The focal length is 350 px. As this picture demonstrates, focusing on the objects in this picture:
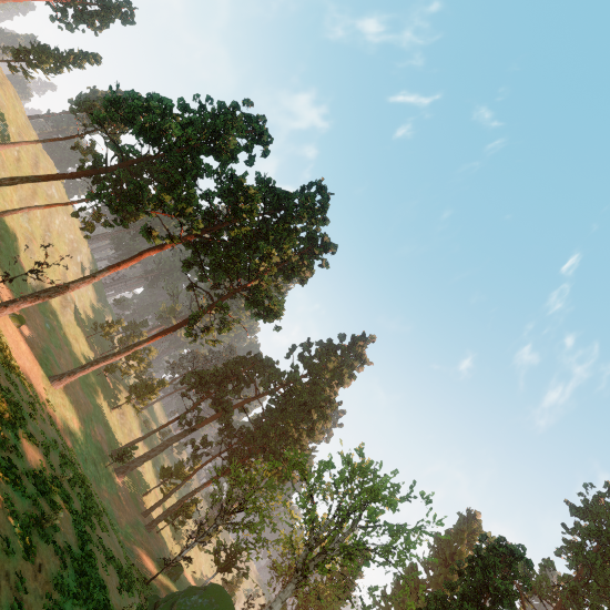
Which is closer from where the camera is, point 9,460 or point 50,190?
point 9,460

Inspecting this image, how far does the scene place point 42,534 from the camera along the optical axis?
1441 centimetres

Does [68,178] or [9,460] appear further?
[68,178]

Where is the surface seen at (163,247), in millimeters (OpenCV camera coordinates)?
(-13305, -5303, 34769)

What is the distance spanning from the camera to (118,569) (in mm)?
22280

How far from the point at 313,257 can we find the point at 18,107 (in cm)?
6272

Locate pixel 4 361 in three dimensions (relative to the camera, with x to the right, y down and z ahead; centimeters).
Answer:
(-2009, 386, 2469)

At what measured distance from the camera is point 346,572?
57362mm

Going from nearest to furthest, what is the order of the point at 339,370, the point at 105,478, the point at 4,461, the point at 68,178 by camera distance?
1. the point at 4,461
2. the point at 68,178
3. the point at 105,478
4. the point at 339,370

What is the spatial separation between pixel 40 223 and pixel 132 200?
1496 inches

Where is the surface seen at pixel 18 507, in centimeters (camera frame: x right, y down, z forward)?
(-1118, 798, 1402)

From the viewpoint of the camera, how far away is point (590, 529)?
42672 mm

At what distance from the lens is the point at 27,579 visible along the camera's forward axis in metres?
11.9

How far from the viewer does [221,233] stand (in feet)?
134

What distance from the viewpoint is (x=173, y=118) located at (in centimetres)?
3414

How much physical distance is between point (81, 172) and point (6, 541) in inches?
1184

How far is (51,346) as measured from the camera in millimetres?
42628

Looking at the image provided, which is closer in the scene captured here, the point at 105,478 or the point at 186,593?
the point at 186,593

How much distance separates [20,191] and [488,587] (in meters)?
77.2

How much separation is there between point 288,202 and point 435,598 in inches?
1658

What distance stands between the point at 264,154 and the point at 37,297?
26.3 meters

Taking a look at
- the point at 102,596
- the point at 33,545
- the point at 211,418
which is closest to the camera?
the point at 33,545

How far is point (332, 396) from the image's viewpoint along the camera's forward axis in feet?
176
